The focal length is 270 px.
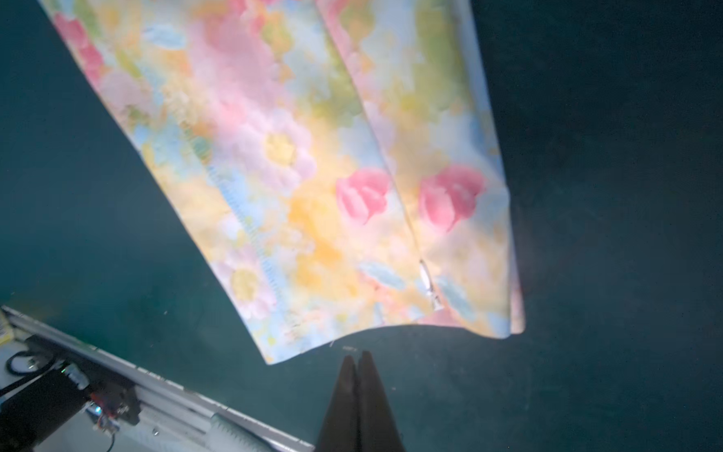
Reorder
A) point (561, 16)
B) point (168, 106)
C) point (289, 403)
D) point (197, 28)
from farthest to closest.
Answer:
point (289, 403) > point (168, 106) > point (197, 28) > point (561, 16)

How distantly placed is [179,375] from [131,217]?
0.565 ft

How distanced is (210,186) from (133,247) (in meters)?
0.135

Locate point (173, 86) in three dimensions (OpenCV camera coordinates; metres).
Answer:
(-0.111, -0.076, 0.154)

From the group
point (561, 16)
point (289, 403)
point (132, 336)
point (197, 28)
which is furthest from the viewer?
point (132, 336)

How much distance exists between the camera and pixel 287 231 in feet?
0.569

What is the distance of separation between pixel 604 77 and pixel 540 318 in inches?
4.52

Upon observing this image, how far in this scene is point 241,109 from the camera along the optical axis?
0.480 ft

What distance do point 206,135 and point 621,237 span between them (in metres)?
0.225

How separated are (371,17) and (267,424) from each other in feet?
1.069

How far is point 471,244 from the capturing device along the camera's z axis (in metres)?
0.143

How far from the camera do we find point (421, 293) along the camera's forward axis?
166 mm

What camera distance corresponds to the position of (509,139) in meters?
0.135

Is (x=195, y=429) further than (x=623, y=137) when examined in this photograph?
Yes

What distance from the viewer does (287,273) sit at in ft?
0.620

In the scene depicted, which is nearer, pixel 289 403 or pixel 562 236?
pixel 562 236

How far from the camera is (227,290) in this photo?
210mm

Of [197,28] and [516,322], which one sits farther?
[516,322]

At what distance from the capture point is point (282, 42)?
0.422 feet

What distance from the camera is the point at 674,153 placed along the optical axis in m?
0.122

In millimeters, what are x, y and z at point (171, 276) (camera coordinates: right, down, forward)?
(-171, 42, 239)

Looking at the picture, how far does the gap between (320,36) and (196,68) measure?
7.5 cm

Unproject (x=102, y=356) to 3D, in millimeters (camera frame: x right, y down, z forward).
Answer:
(-325, 152, 331)
